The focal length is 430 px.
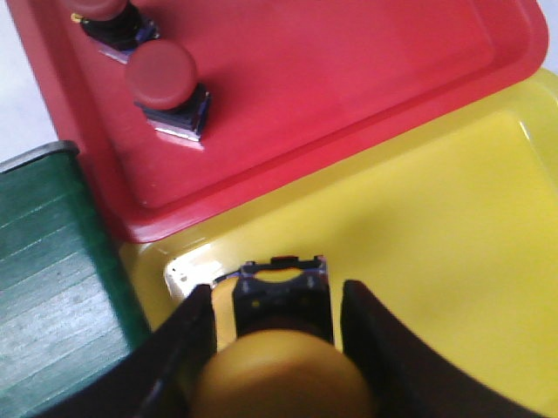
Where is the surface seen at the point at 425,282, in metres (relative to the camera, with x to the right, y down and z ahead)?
(0.105, 0.058, 0.301)

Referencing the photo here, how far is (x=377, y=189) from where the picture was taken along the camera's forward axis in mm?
308

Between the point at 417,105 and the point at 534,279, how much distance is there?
149 mm

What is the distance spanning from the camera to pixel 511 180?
31.4 centimetres

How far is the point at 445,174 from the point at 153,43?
8.46 inches

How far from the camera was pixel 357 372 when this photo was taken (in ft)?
0.289

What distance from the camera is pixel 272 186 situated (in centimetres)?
27.2

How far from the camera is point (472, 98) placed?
0.947ft

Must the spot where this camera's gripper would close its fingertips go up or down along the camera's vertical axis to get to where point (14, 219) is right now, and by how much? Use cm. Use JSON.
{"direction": "up", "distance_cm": 2.1}

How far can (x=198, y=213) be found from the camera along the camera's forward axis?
0.266m

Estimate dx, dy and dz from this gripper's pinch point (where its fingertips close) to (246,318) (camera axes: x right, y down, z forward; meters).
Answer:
(-0.011, 0.001, 0.000)

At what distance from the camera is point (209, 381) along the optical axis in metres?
0.086

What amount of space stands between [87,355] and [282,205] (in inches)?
5.82

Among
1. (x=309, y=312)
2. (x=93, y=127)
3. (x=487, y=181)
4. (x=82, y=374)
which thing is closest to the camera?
(x=309, y=312)

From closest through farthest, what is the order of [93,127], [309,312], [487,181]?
[309,312], [93,127], [487,181]

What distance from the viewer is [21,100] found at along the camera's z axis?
0.300 m

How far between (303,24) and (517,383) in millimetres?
295

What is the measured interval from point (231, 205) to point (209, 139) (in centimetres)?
6.2

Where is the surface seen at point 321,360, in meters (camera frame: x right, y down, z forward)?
(0.009, 0.032, 0.086)

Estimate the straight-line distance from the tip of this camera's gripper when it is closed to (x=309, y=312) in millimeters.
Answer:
6

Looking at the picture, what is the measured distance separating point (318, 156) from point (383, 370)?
8.22 inches

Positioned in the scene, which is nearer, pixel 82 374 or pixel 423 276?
pixel 82 374

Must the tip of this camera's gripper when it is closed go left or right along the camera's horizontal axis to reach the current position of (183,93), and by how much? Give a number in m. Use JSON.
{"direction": "left", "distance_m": 0.053}

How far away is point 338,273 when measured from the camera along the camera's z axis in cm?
29.8

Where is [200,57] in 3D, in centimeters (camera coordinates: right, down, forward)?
(-5.5, -10.3, 31.3)
